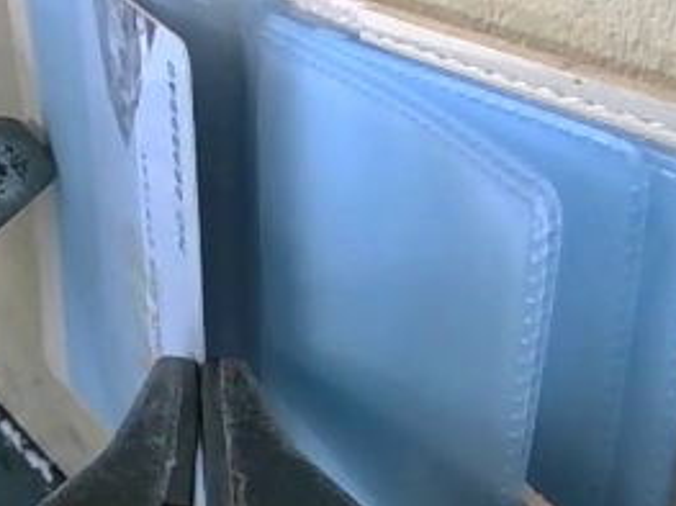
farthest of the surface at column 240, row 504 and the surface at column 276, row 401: The surface at column 276, row 401
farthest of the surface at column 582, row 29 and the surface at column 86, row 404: The surface at column 86, row 404
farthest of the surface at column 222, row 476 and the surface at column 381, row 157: The surface at column 381, row 157
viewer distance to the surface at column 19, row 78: 21.4 cm
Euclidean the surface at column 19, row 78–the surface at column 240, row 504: 14.4 cm
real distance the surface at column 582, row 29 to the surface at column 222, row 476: 5.5 cm
